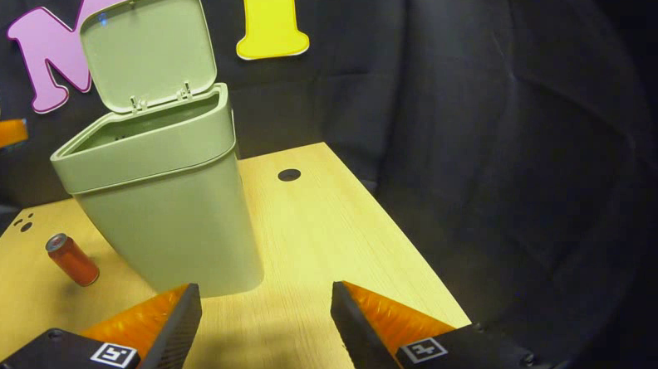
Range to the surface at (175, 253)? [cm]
26.4 cm
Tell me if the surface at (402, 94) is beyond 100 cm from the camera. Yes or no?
no
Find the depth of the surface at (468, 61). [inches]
18.1 in
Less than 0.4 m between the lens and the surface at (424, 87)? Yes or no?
no
